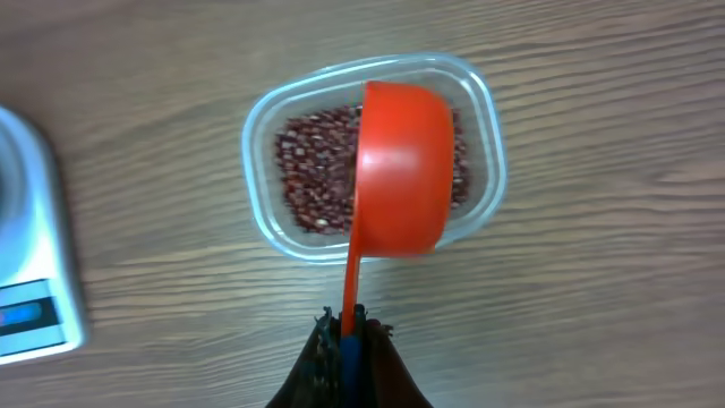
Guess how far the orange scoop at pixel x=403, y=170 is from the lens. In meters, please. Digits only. 0.104
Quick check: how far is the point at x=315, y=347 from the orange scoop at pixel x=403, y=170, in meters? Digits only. 0.053
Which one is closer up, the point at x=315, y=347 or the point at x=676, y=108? point at x=315, y=347
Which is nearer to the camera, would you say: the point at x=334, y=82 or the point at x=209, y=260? point at x=334, y=82
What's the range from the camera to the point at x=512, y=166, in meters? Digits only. 0.291
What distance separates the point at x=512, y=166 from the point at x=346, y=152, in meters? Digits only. 0.133
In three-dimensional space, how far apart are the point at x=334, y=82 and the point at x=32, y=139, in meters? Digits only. 0.257
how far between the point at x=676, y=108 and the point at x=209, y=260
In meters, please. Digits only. 0.392
